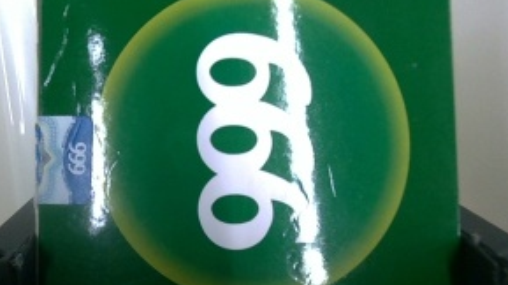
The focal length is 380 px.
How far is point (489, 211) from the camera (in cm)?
22.5
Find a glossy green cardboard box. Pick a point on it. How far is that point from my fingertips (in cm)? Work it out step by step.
Where the fingertips would meet: pixel (233, 205), depth ≈ 11.2 cm
Glossy green cardboard box: pixel (246, 196), depth ≈ 5.9 cm
Ahead = object depth - fingertip depth = 5.9 - 11.2 = -5.3 cm
Right of the fingertips ≈ -0.2 cm
Down from the fingertips ≈ -0.4 cm
Total distance = √(ahead² + right² + down²) = √((-5.3)² + (-0.2)² + (-0.4)²) = 5.3 cm
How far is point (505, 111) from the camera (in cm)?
22.0
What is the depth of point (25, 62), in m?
0.175
